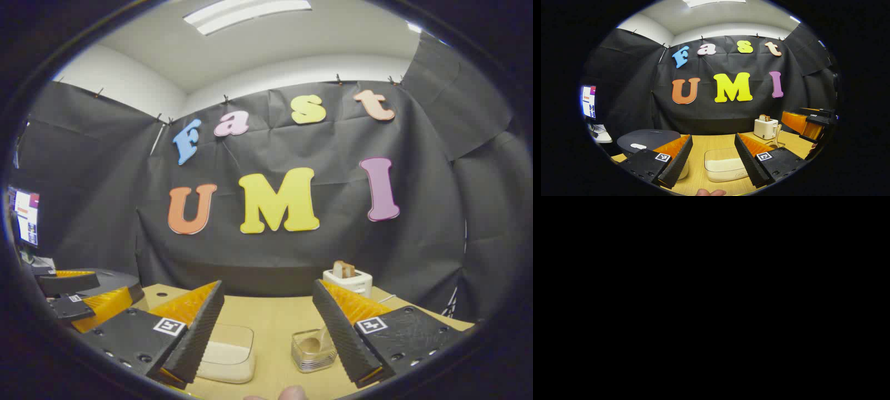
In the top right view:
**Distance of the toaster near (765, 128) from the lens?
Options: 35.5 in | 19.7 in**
19.7 in

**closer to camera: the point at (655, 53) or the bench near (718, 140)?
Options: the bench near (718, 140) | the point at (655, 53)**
the bench near (718, 140)

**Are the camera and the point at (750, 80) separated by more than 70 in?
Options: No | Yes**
No

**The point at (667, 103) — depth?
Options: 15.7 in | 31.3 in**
31.3 in

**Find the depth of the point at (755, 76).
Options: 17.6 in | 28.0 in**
28.0 in

